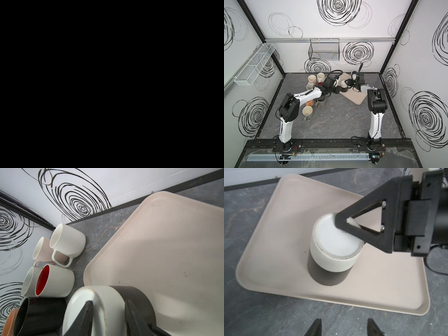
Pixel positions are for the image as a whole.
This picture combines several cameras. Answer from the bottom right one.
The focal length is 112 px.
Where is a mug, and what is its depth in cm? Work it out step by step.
Pixel: (334, 248)
Edge pixels: (310, 238), (354, 264)
Size in pixels = sqrt((354 - 310)^2 + (264 - 238)^2) = 51 px
Real size ≈ 6.5 cm
Depth = focal length * real size / size in pixels = 112 * 6.5 / 51 = 14.3 cm
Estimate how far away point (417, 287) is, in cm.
26.8
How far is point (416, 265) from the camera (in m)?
0.291
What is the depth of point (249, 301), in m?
0.181
